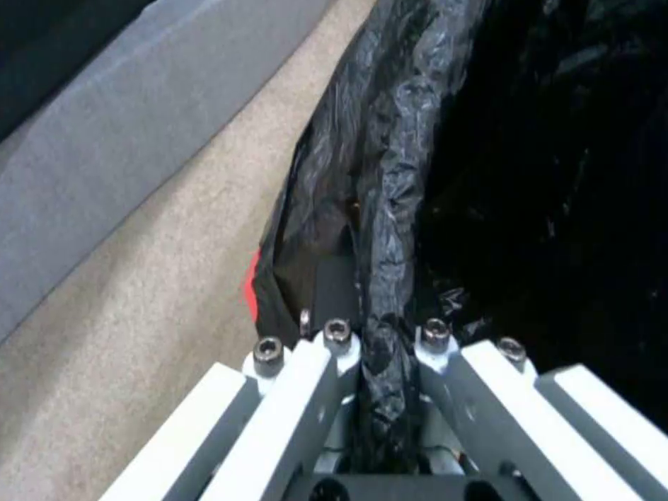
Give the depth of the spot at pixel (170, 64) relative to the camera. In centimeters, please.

47.6 centimeters

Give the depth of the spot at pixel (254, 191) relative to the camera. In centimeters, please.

57.1 centimeters

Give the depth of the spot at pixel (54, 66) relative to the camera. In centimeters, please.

36.1 centimeters

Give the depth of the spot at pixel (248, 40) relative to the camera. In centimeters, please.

58.3 centimeters

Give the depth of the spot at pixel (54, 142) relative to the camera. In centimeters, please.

38.8 centimeters

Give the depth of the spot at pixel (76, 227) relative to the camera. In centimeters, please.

45.7 centimeters

